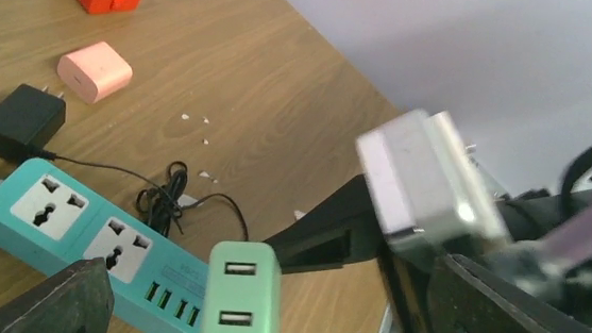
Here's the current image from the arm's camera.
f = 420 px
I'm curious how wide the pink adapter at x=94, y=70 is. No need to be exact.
About 4 centimeters

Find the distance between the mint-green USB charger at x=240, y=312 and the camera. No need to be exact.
About 15 centimeters

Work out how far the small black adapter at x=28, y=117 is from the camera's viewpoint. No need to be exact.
About 28 centimeters

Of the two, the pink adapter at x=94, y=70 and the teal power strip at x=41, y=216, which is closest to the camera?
The teal power strip

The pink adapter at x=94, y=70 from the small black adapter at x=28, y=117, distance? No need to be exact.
About 7 centimeters

